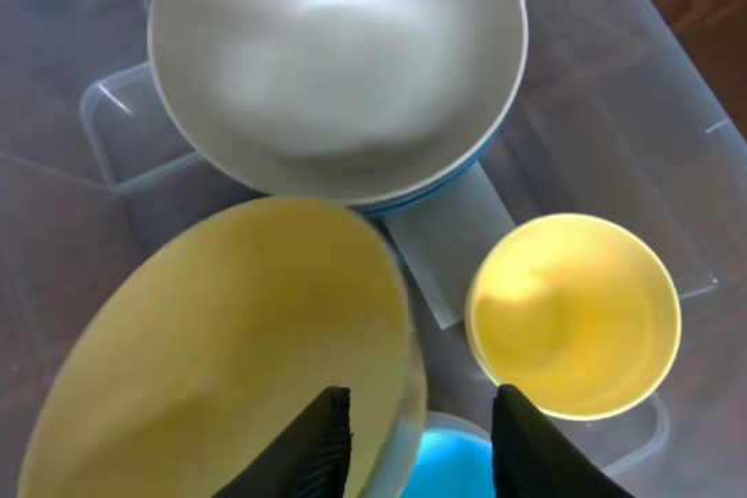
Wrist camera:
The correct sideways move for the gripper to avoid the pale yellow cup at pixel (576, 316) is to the left.
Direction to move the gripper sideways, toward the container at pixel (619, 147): right.
